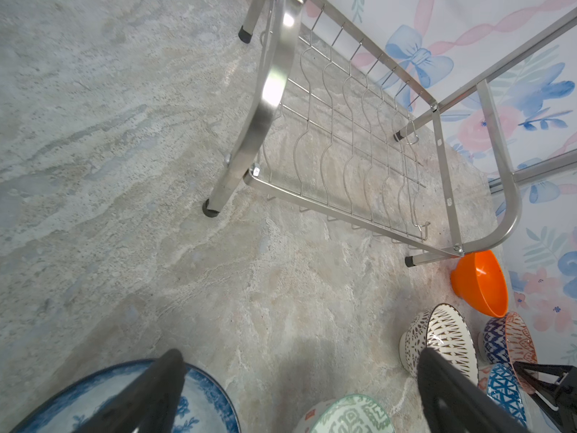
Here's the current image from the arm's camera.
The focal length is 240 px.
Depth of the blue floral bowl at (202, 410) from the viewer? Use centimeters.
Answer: approx. 18.5cm
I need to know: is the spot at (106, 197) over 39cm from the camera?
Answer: nope
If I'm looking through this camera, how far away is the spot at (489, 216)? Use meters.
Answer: approx. 0.592m
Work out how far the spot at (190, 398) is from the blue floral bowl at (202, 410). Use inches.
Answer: approx. 0.5in
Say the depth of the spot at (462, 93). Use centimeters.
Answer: approx. 35.4cm
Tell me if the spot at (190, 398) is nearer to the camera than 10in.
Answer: yep
